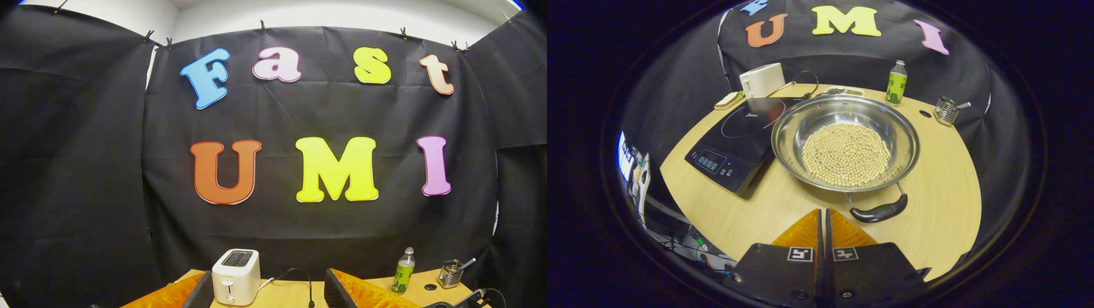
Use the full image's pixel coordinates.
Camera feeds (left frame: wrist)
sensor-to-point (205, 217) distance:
0.874 m.
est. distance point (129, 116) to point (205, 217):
0.640 m.
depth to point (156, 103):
0.986 m.
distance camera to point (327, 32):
0.955 m.
